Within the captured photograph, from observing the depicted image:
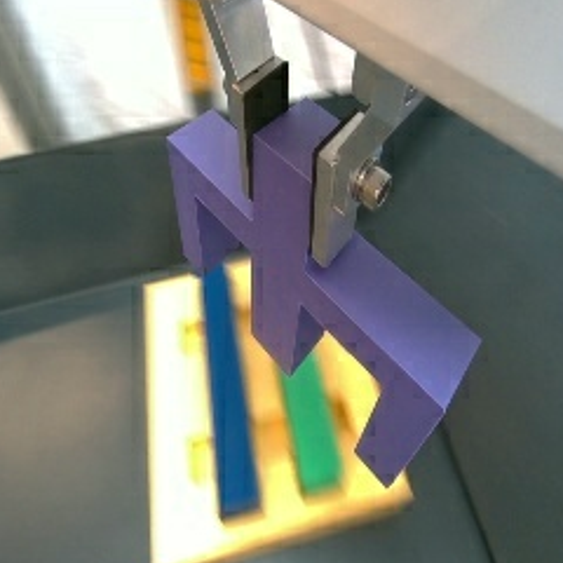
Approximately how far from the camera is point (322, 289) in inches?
5.81

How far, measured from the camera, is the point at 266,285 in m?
0.179

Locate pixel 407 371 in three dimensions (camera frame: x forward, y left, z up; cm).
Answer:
(13.1, -4.5, -2.4)

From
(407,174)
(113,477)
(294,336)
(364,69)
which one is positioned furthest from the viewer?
(407,174)

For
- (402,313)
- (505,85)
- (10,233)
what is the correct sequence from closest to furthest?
(505,85), (402,313), (10,233)

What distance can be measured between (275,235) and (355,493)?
0.246m

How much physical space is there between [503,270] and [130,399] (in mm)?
430

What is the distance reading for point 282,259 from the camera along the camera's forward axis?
0.159 m

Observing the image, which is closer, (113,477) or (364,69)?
(364,69)

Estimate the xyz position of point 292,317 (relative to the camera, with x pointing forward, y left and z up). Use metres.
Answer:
(0.176, -0.005, -0.013)

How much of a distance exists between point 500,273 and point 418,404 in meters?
0.317

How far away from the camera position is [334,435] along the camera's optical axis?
329mm

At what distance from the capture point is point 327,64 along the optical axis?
49.6 cm

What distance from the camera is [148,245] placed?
486 mm

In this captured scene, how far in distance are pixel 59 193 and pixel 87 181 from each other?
1.35 inches

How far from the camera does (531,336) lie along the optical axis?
0.358 m

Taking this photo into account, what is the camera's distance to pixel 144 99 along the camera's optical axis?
0.510 metres

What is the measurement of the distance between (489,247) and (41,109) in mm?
555

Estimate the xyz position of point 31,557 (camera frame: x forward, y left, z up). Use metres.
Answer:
(0.352, 0.247, -0.204)

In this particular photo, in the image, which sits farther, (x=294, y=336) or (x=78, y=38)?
(x=78, y=38)

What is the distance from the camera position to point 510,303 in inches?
14.86

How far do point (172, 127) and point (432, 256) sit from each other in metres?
0.331

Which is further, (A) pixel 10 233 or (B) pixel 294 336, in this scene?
(A) pixel 10 233
